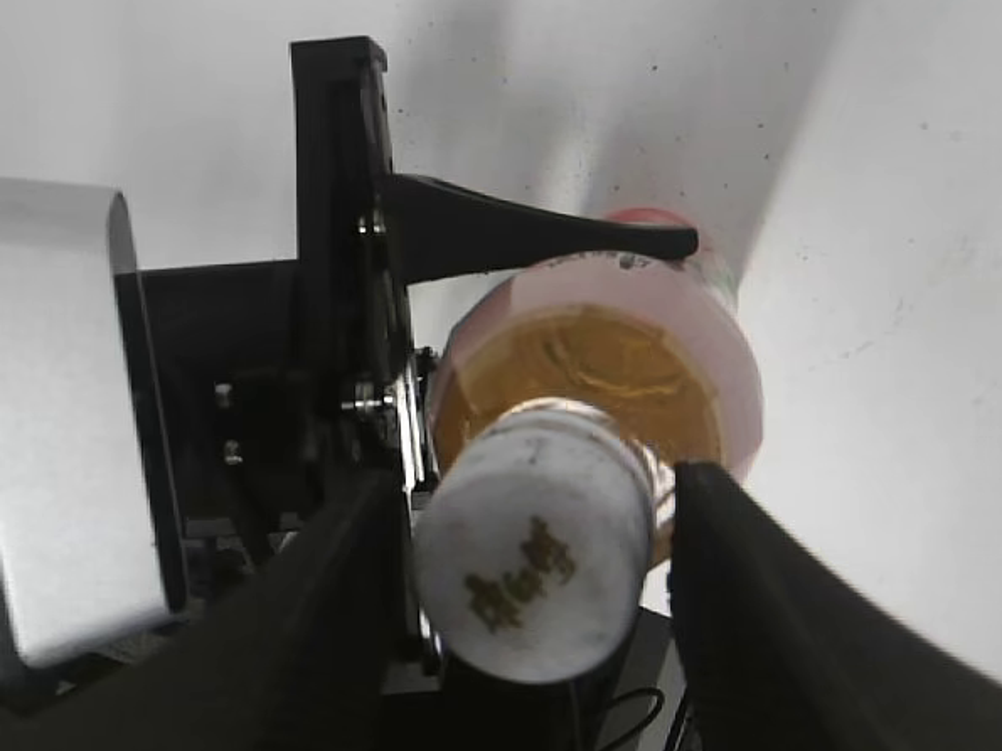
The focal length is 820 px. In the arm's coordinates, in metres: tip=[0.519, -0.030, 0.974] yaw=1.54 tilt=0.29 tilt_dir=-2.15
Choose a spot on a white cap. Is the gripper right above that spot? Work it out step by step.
White cap: at (532, 532)
Where the gripper would land: (534, 528)
Error right in the picture ≈ 0.006 m
Error up in the picture ≈ 0.013 m
Picture right, in the arm's axes = (cos(yaw), sin(yaw)) = (cos(1.54), sin(1.54)) = (0.031, 1.000)
Picture up, in the arm's axes = (-sin(yaw), cos(yaw)) = (-1.000, 0.031)
Move = error right × picture right + error up × picture up = 0.006 × (0.031, 1.000) + 0.013 × (-1.000, 0.031) = (-0.013, 0.006) m
New position = tip + move = (0.519, -0.030) + (-0.013, 0.006) = (0.506, -0.024) m
Distance to move = √((-0.013)² + 0.006²) = 0.014 m
Lined up (within 0.02 m)? 0.014 < 0.02, so yes
